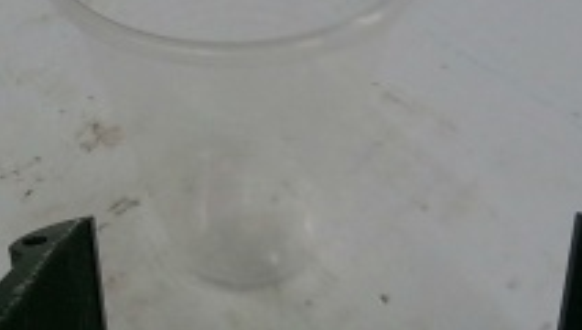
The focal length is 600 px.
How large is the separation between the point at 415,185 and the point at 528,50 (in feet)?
0.28

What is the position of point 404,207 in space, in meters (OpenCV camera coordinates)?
(0.035, 0.014, 0.188)

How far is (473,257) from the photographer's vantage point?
17.8cm

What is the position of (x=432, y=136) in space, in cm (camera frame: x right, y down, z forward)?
(4.8, -0.9, 20.8)

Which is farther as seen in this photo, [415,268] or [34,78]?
[34,78]

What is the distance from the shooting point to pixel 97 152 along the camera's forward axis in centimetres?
19.5

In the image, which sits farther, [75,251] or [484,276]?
[484,276]

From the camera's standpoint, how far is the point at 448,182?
0.20 m

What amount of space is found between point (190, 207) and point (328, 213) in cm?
4.2

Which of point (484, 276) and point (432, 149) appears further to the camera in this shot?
point (432, 149)

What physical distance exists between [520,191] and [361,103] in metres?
0.06

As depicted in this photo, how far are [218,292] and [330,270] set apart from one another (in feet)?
0.11

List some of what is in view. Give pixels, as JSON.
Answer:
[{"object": "single clear plastic cup", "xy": [237, 72]}]

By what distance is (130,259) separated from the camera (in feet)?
0.56

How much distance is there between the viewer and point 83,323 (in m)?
0.09

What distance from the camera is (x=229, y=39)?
234 millimetres

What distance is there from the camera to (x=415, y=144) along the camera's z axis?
205 mm

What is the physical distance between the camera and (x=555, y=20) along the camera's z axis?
9.92 inches
